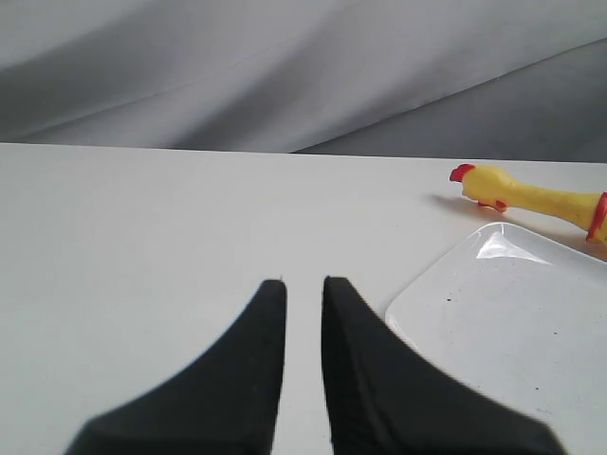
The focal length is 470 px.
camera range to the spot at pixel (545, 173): 63 cm
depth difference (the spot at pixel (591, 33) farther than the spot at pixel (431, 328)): 38 cm
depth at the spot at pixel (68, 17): 78 cm
